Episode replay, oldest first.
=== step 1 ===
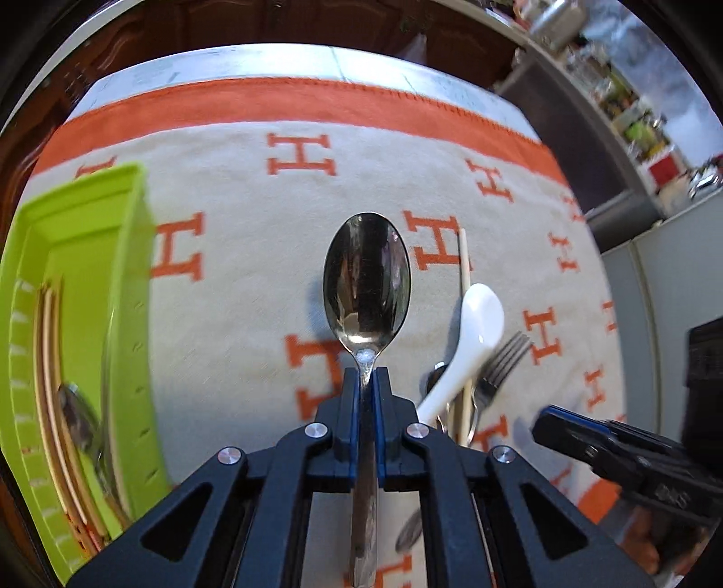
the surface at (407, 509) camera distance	13.1 centimeters
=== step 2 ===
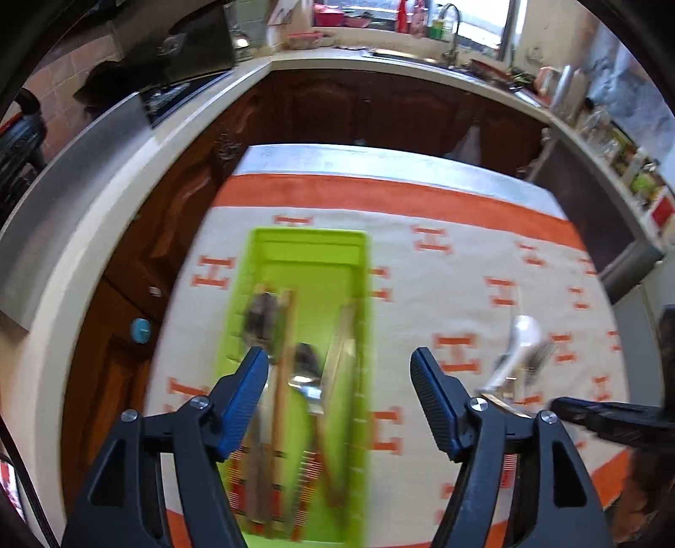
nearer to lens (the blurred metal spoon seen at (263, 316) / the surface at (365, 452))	the surface at (365, 452)
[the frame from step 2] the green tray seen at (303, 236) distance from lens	25.4 centimeters
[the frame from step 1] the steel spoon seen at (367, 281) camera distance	12.5 centimeters
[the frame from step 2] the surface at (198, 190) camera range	43.2 centimeters
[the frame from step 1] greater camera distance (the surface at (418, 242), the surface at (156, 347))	the surface at (418, 242)
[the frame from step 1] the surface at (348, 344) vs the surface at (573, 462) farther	the surface at (573, 462)
